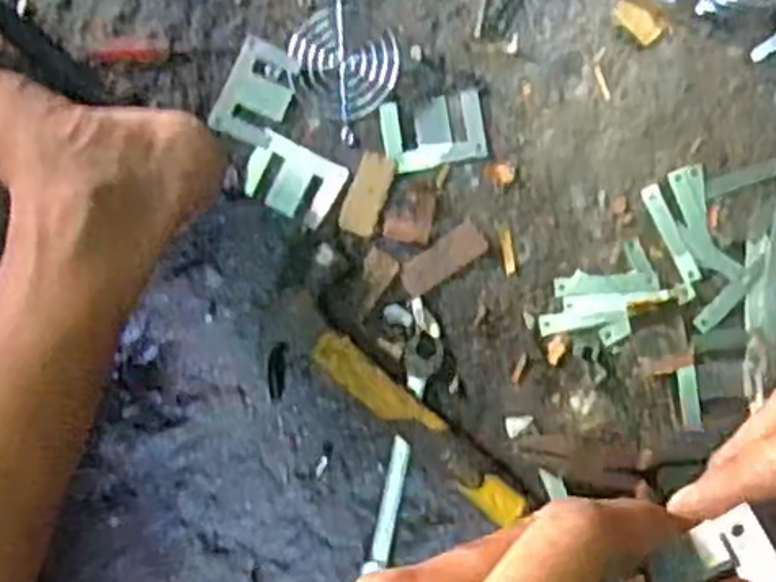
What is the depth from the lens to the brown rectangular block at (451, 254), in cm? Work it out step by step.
Opposite edges: (404, 289), (483, 232)
Actual span across the line of sight ≈ 6.3 cm
Span in pixels = √((483 - 404)² + (289 - 232)²) = 97 px
Focal length ≈ 970 px
Distance = focal length · actual span / span in pixels = 970 · 6.3 / 97 = 63.0 cm
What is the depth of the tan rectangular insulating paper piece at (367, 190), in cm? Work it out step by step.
Opposite edges: (382, 154), (351, 235)
Actual span across the line of sight ≈ 5.7 cm
Span in pixels = √((382 - 351)² + (235 - 154)²) = 87 px
Distance = focal length · actual span / span in pixels = 970 · 5.7 / 87 = 63.6 cm
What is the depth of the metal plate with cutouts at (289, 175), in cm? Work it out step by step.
Opposite edges: (248, 158), (336, 203)
Actual span across the line of sight ≈ 6.5 cm
Span in pixels = √((336 - 248)² + (203 - 158)²) = 99 px
Distance = focal length · actual span / span in pixels = 970 · 6.5 / 99 = 63.7 cm
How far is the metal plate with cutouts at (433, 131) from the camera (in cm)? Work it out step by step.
Opposite edges: (381, 142), (485, 124)
Actual span across the line of sight ≈ 6.8 cm
Span in pixels = √((485 - 381)² + (142 - 124)²) = 106 px
Distance = focal length · actual span / span in pixels = 970 · 6.8 / 106 = 62.2 cm
